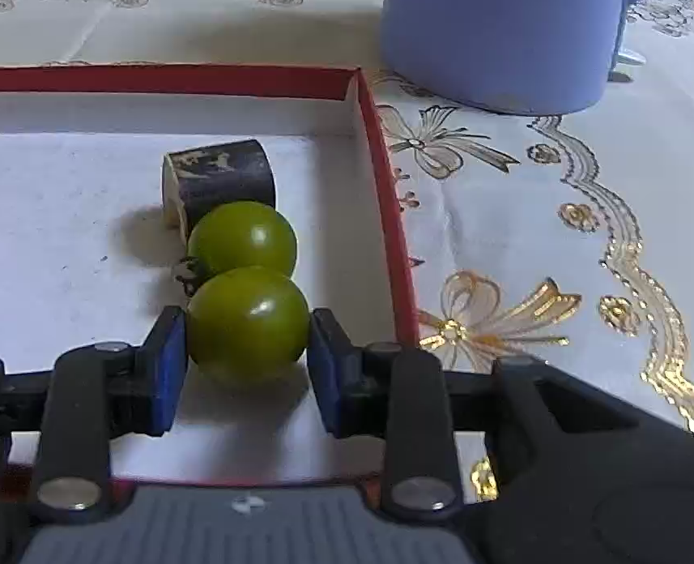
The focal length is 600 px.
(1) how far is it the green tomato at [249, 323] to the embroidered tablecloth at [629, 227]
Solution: 18.4 cm
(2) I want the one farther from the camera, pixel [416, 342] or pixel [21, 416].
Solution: pixel [416, 342]
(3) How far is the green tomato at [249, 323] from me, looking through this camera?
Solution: 13.0 cm
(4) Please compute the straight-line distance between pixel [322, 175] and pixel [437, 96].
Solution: 10.5 cm
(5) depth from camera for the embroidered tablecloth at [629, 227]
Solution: 24.2 cm
